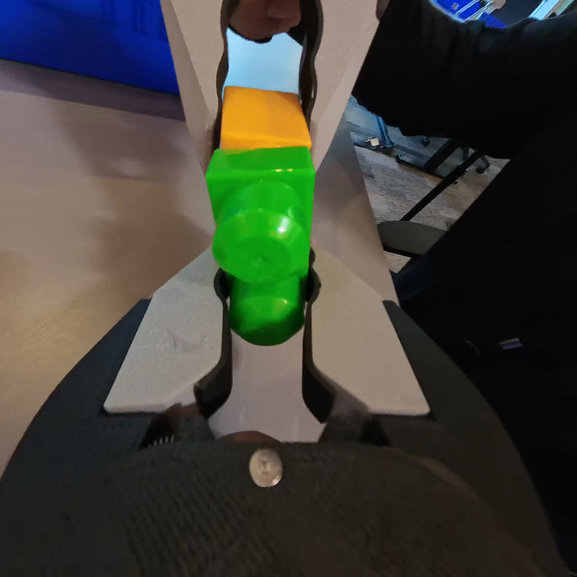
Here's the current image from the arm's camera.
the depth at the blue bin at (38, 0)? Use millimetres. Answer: 192 mm
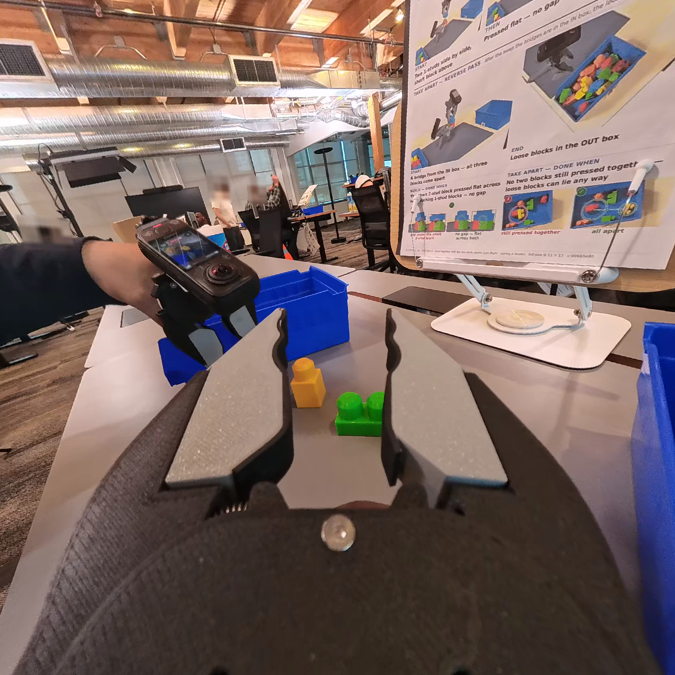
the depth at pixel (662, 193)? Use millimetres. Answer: 226 mm
